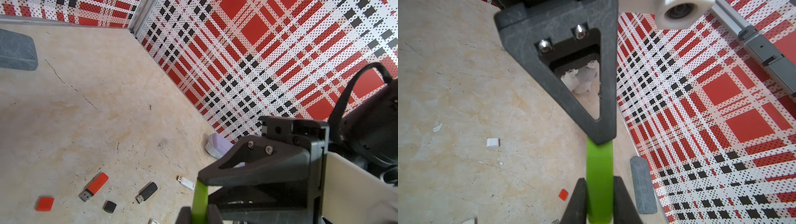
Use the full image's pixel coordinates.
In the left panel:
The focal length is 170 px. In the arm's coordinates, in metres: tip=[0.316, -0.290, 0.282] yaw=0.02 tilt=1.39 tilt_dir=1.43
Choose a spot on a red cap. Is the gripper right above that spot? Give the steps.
Red cap: pixel (44, 204)
Spot straight below the gripper: (198, 214)
Error right in the image ≈ -0.077 m
Error up in the image ≈ 0.078 m
Image right, in the arm's axes = (cos(yaw), sin(yaw)) = (cos(0.02), sin(0.02)) = (1.000, 0.020)
Image up, in the arm's axes = (-sin(yaw), cos(yaw)) = (-0.020, 1.000)
Move = error right × image right + error up × image up = -0.077 × (1.000, 0.020) + 0.078 × (-0.020, 1.000) = (-0.079, 0.076) m
Goal = tip + move = (0.316, -0.290) + (-0.079, 0.076) = (0.237, -0.214) m
Distance to move = √((-0.079)² + 0.076²) = 0.110 m
Lined up (within 0.02 m)? 0.110 ≥ 0.02, so no
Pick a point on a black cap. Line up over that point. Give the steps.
Black cap: pixel (110, 206)
Spot straight below the gripper: (198, 214)
Error right in the image ≈ 0.013 m (measured in the arm's xy plane; from this camera angle, the point appears left of the landing spot)
Error up in the image ≈ 0.099 m
Image right, in the arm's axes = (cos(yaw), sin(yaw)) = (cos(0.02), sin(0.02)) = (1.000, 0.020)
Image up, in the arm's axes = (-sin(yaw), cos(yaw)) = (-0.020, 1.000)
Move = error right × image right + error up × image up = 0.013 × (1.000, 0.020) + 0.099 × (-0.020, 1.000) = (0.011, 0.099) m
Goal = tip + move = (0.316, -0.290) + (0.011, 0.099) = (0.327, -0.191) m
Distance to move = √(0.011² + 0.099²) = 0.100 m
Already lined up (within 0.02 m)? 0.100 ≥ 0.02, so no
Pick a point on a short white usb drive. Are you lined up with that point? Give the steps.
Short white usb drive: pixel (185, 182)
Spot straight below the gripper: (198, 214)
Error right in the image ≈ 0.175 m (measured in the arm's xy plane; from this camera angle, the point appears left of the landing spot)
Error up in the image ≈ 0.202 m
Image right, in the arm's axes = (cos(yaw), sin(yaw)) = (cos(0.02), sin(0.02)) = (1.000, 0.020)
Image up, in the arm's axes = (-sin(yaw), cos(yaw)) = (-0.020, 1.000)
Move = error right × image right + error up × image up = 0.175 × (1.000, 0.020) + 0.202 × (-0.020, 1.000) = (0.171, 0.206) m
Goal = tip + move = (0.316, -0.290) + (0.171, 0.206) = (0.487, -0.084) m
Distance to move = √(0.171² + 0.206²) = 0.268 m
Lined up (within 0.02 m)? 0.268 ≥ 0.02, so no
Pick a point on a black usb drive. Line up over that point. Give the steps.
Black usb drive: pixel (146, 195)
Spot straight below the gripper: (198, 214)
Error right in the image ≈ 0.077 m (measured in the arm's xy plane; from this camera angle, the point appears left of the landing spot)
Error up in the image ≈ 0.137 m
Image right, in the arm's axes = (cos(yaw), sin(yaw)) = (cos(0.02), sin(0.02)) = (1.000, 0.020)
Image up, in the arm's axes = (-sin(yaw), cos(yaw)) = (-0.020, 1.000)
Move = error right × image right + error up × image up = 0.077 × (1.000, 0.020) + 0.137 × (-0.020, 1.000) = (0.074, 0.139) m
Goal = tip + move = (0.316, -0.290) + (0.074, 0.139) = (0.390, -0.151) m
Distance to move = √(0.074² + 0.139²) = 0.157 m
Already lined up (within 0.02 m)? 0.157 ≥ 0.02, so no
